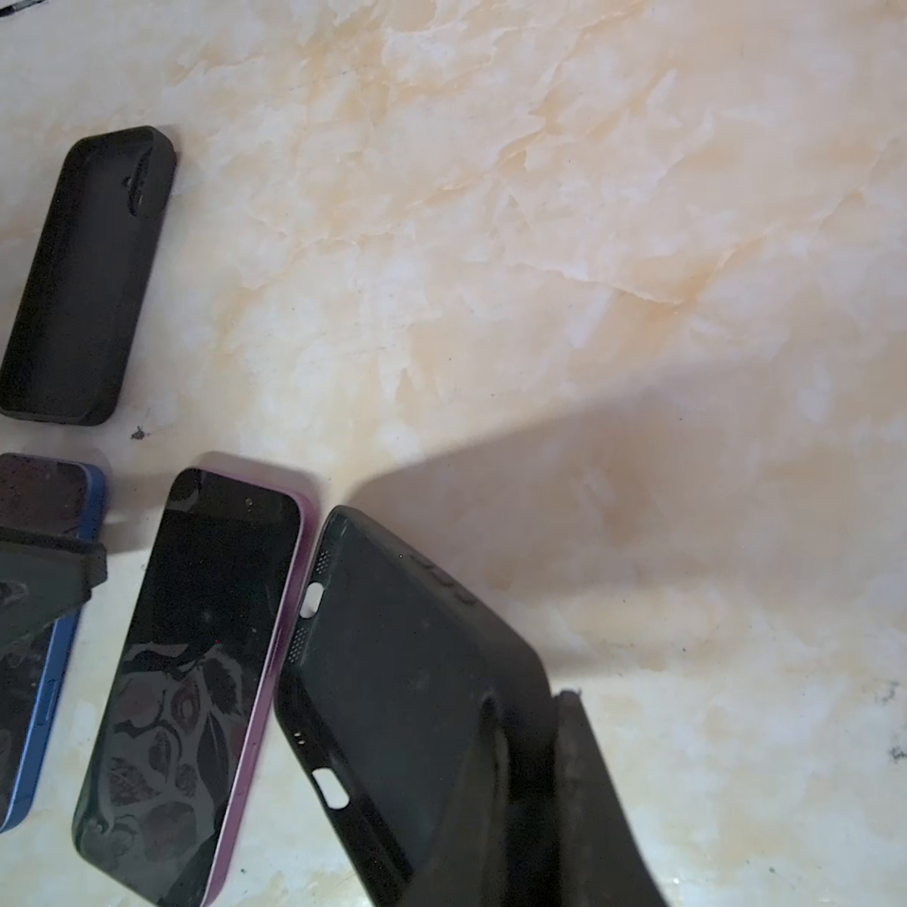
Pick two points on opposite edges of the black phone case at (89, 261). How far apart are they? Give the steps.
True span ≈ 15.2 cm
Endpoints: (49, 421), (123, 130)
Apparent span = sqrt((123 - 49)^2 + (421 - 130)^2) = 300 px
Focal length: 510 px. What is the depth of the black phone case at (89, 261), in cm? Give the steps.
Distance from the camera = focal length * true span / apparent span = 510 * 15.2 / 300 = 25.8 cm
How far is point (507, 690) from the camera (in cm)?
8.3
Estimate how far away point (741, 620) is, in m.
0.163
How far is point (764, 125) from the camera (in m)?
0.194
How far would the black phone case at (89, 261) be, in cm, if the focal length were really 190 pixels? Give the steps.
Distance from the camera = focal length * true span / apparent span = 190 * 15.2 / 300 = 9.6 cm
